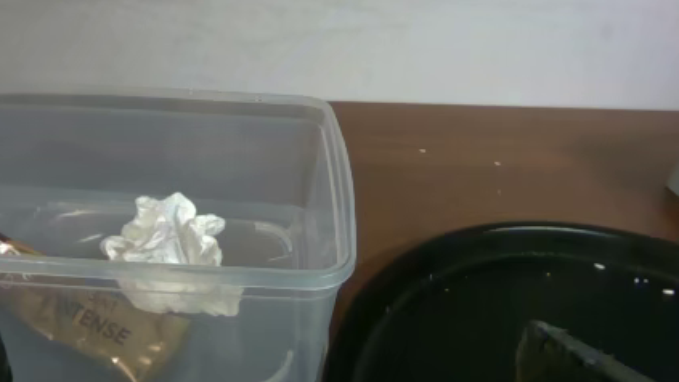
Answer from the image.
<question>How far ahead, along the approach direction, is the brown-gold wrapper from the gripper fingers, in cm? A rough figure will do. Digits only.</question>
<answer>12</answer>
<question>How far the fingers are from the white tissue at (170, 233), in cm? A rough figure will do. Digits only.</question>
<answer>23</answer>
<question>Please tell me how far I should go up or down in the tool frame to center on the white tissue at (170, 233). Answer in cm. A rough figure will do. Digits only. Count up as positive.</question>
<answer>-10</answer>
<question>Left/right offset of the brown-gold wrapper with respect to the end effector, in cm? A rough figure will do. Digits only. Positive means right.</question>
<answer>-8</answer>
